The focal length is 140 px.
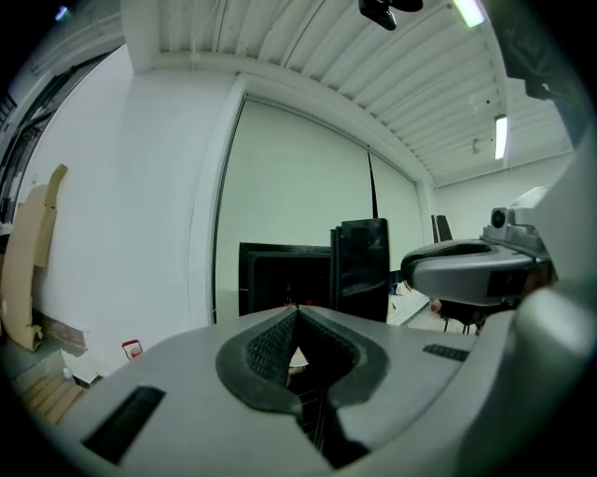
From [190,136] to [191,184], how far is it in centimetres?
36.3

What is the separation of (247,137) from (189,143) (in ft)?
1.636

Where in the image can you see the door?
(359, 271)

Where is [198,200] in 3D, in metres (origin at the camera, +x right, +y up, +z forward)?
(-0.536, 0.202, 0.660)

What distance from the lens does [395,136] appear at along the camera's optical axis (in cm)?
175.4

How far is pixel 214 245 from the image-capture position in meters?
0.810

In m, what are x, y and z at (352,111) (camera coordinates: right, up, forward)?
(0.688, 1.592, 1.343)

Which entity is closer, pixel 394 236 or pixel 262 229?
pixel 262 229

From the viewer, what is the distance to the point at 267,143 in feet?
3.539

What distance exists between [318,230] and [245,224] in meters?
0.614

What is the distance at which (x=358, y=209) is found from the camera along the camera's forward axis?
1.514 m

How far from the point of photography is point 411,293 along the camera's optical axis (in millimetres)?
1851

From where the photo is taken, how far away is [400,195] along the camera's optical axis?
2038mm

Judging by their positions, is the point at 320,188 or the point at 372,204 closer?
the point at 320,188

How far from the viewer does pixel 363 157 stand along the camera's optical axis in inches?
67.40

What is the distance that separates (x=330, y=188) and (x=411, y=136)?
201.5cm

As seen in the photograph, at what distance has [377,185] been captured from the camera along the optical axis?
174.1cm

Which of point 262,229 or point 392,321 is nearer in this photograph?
point 262,229
